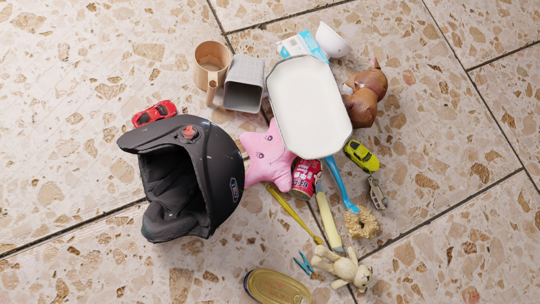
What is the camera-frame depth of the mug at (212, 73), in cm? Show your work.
Edges: (225, 46), (205, 103)
Actual size across the view ~ 14.4 cm
Size in pixels = sqrt((225 - 205)**2 + (103 - 46)**2) = 60 px
Focal length ~ 390 px
Distance from the camera = focal length * actual size / size in pixels = 390 * 14.4 / 60 = 93.6 cm
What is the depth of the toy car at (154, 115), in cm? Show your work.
Edges: (131, 119), (175, 106)
Actual size across the view ~ 10.7 cm
Size in pixels = sqrt((175 - 131)**2 + (119 - 106)**2) = 46 px
Distance from the camera = focal length * actual size / size in pixels = 390 * 10.7 / 46 = 90.7 cm
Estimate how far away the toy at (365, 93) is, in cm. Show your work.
Edges: (373, 59), (372, 124)
Actual size across the view ~ 16.8 cm
Size in pixels = sqrt((373 - 372)**2 + (124 - 59)**2) = 65 px
Distance from the camera = focal length * actual size / size in pixels = 390 * 16.8 / 65 = 100.8 cm
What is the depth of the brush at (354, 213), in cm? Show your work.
Edges: (332, 155), (360, 238)
Actual size across the view ~ 21.3 cm
Size in pixels = sqrt((360 - 332)**2 + (238 - 155)**2) = 88 px
Distance from the camera = focal length * actual size / size in pixels = 390 * 21.3 / 88 = 94.4 cm
